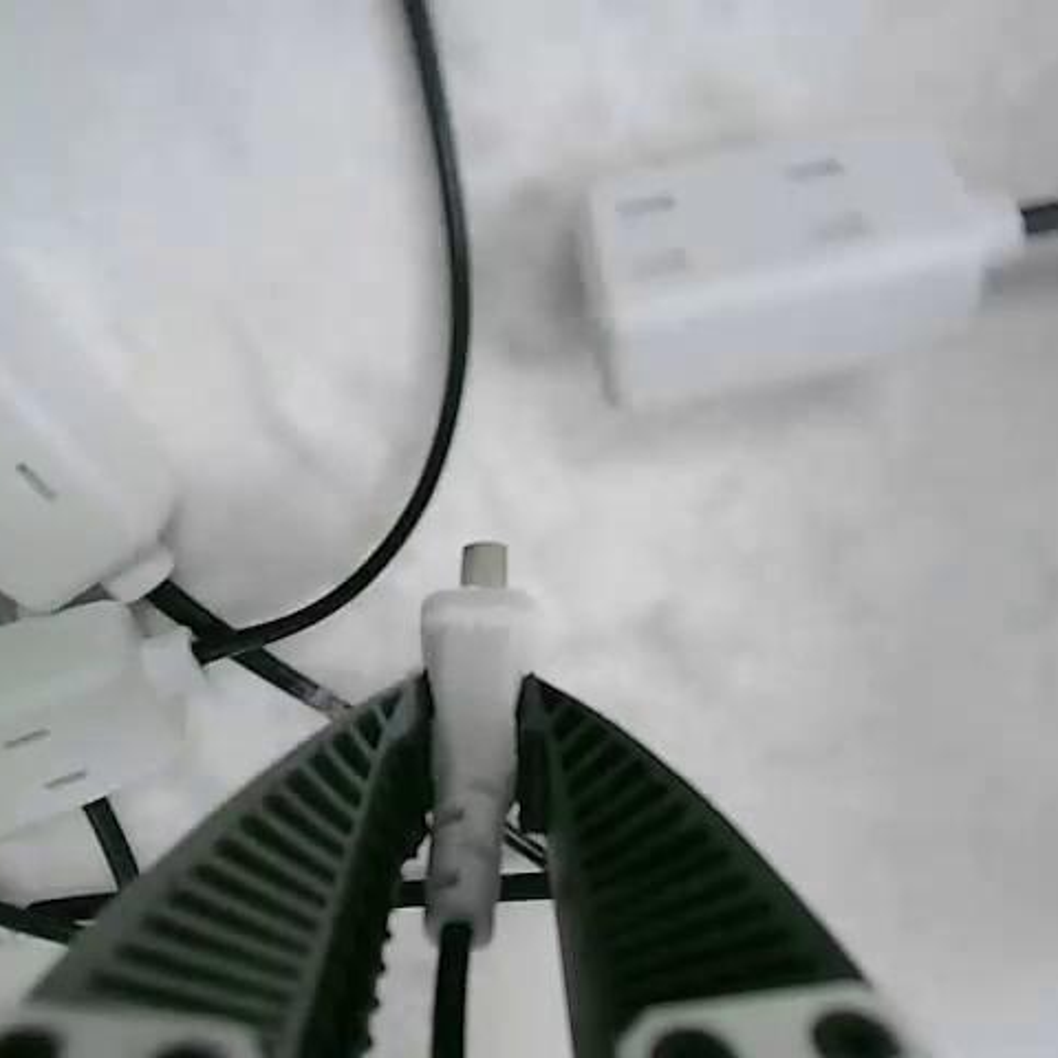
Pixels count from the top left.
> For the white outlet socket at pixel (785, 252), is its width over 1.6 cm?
yes
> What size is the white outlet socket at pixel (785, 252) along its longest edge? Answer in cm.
around 5.6 cm
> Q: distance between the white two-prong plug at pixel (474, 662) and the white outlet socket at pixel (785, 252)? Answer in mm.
around 64 mm
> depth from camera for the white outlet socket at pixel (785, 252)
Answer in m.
around 0.126 m
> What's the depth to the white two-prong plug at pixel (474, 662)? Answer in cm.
around 12.1 cm
